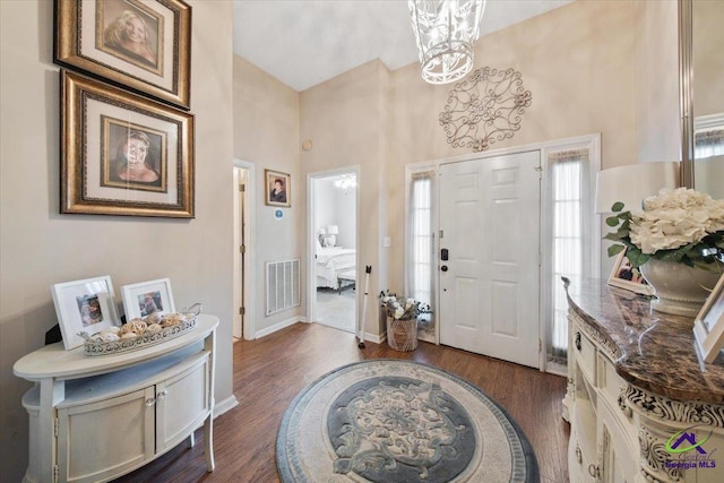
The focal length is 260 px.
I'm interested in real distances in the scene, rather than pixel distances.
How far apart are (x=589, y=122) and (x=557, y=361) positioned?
214 centimetres

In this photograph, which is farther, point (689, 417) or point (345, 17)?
point (345, 17)

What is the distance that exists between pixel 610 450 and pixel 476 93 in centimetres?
297

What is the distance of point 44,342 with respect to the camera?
121 cm

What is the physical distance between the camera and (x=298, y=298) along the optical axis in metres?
3.83

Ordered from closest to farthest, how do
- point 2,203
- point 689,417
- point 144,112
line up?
point 689,417 < point 2,203 < point 144,112

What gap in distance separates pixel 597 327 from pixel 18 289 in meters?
2.31

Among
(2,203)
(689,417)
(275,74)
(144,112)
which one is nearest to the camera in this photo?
(689,417)

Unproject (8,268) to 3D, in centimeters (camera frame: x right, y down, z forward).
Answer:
(-150, 12, 112)

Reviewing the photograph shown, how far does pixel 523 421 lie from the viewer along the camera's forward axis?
1.83m

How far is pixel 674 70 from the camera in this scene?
1.50 metres

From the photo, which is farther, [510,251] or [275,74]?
[275,74]

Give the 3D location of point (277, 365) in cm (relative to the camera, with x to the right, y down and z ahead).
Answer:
(-84, 123, 260)

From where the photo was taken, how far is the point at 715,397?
0.50m

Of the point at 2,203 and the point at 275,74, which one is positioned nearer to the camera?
the point at 2,203

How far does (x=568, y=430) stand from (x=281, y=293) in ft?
10.2

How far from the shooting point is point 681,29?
141cm

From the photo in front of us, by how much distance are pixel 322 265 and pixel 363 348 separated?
2.87 m

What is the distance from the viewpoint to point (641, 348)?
69cm

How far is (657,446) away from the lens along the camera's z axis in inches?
21.7

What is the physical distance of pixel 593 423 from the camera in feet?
4.26

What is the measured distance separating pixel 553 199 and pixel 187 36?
314 cm

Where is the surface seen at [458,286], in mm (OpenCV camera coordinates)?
(1074, 502, 2914)
